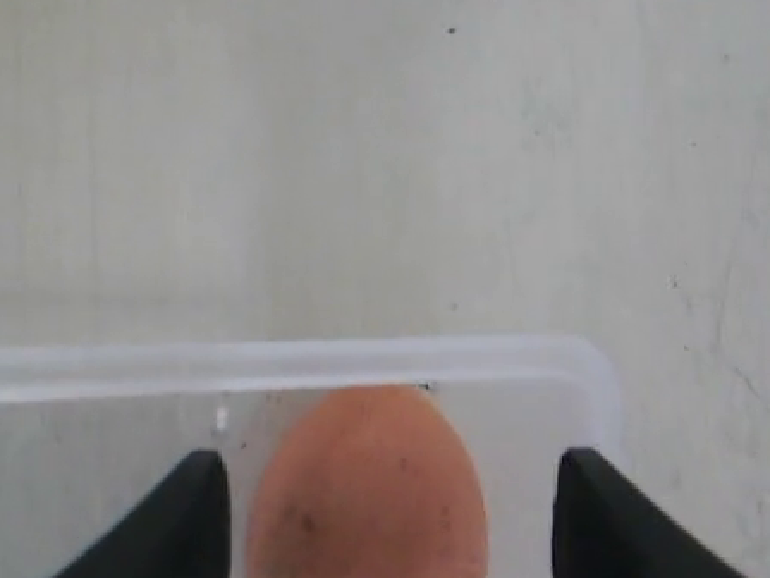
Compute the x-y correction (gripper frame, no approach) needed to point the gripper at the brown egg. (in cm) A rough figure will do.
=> left by 1 cm, then down by 1 cm
